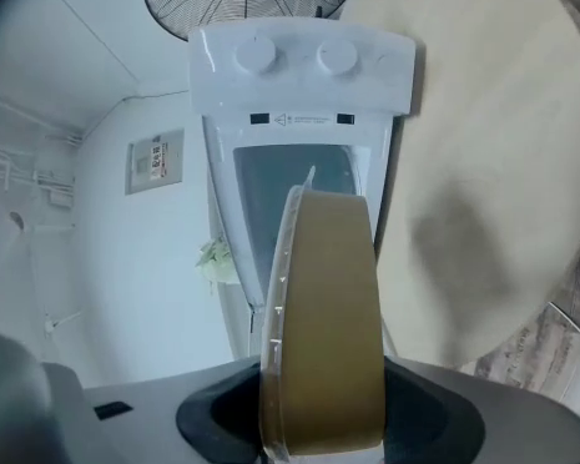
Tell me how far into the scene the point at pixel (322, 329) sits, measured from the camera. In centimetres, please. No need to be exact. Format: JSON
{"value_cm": 8}
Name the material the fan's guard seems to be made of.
metal wire
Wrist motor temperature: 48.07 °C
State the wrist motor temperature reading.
48.07 °C
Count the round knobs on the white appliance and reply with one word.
two
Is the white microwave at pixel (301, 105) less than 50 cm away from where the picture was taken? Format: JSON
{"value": true}
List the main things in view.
white microwave, tan held object, fan, plant, table
